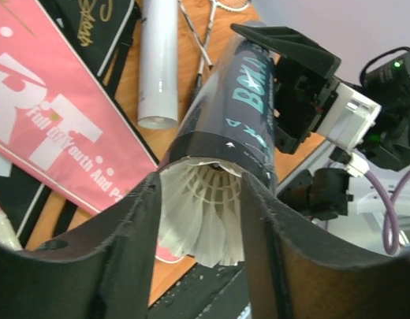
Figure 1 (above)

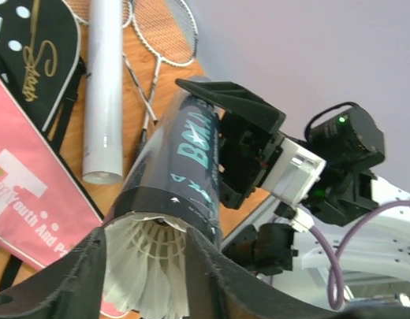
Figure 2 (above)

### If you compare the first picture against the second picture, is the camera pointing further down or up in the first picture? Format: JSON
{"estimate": "down"}

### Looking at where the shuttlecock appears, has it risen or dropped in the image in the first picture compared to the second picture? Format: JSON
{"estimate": "risen"}

